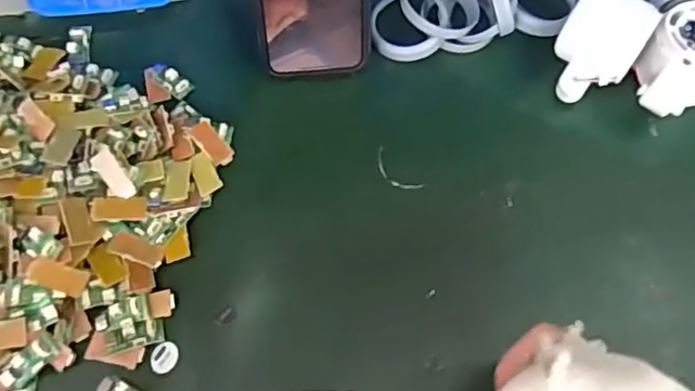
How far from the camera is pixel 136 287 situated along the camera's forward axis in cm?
36.9

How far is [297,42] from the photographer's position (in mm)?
419

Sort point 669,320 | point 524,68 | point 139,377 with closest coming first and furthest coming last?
point 139,377 < point 669,320 < point 524,68

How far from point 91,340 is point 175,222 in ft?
0.26

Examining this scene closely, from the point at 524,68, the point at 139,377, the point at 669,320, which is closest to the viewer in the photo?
the point at 139,377

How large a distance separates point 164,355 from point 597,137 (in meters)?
0.32

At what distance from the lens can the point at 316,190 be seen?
1.324 ft

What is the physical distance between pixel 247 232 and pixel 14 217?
0.14 m

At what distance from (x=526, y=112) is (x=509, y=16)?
0.224ft

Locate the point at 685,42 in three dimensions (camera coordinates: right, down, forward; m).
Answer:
(0.225, -0.102, 0.397)

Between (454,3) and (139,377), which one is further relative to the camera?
(454,3)

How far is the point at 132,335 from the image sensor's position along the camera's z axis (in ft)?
1.17

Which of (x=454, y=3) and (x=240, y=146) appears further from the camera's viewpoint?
(x=454, y=3)

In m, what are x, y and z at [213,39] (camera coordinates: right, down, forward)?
(-0.099, -0.115, 0.442)

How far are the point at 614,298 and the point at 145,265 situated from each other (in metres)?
0.30

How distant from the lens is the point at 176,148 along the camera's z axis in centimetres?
40.3

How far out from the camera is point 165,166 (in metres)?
0.40

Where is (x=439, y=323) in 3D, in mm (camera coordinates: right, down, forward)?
(59, 81, 398)

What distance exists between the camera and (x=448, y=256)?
1.327ft

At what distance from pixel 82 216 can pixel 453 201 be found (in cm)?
23.4

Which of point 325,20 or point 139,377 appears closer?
point 139,377

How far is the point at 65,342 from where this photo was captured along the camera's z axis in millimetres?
358

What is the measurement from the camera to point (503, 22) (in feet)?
1.38
